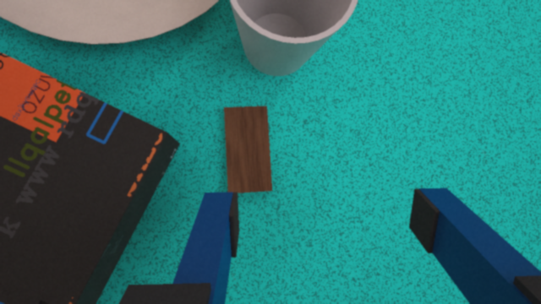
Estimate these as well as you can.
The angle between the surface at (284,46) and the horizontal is 83 degrees.
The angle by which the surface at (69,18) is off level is 28 degrees.
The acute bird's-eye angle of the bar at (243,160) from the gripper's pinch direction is 87 degrees.
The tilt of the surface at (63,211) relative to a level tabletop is 0 degrees.
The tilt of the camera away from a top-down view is 9 degrees.
